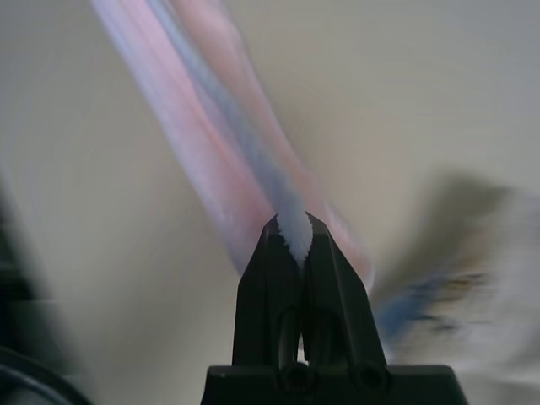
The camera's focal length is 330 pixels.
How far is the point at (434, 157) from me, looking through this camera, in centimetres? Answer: 30.5 centimetres.
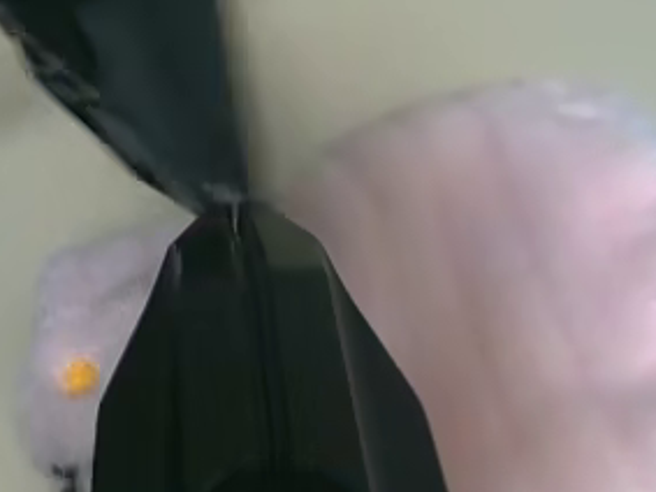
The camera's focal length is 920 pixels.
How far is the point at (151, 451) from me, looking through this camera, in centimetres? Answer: 8.7 centimetres.
